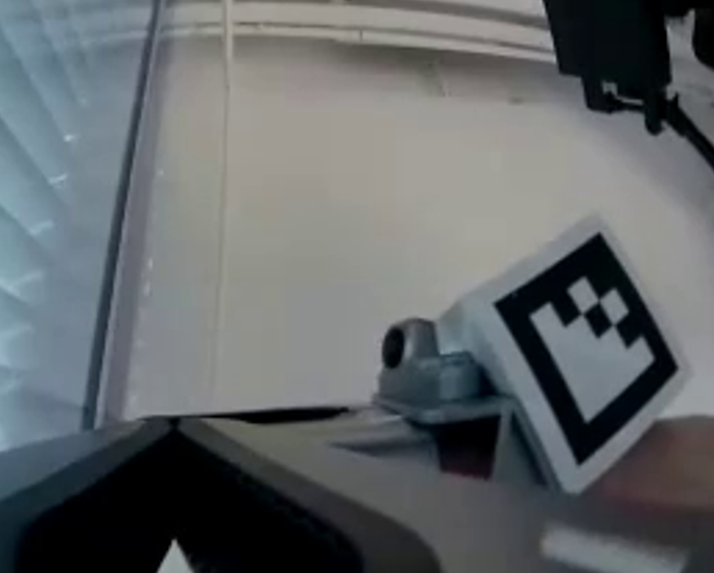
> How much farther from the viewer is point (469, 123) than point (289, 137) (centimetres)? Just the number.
38
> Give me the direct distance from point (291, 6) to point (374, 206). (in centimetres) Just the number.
84
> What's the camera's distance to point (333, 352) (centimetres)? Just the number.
145
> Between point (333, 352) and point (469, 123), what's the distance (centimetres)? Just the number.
126
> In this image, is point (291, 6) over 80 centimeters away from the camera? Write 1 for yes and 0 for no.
1
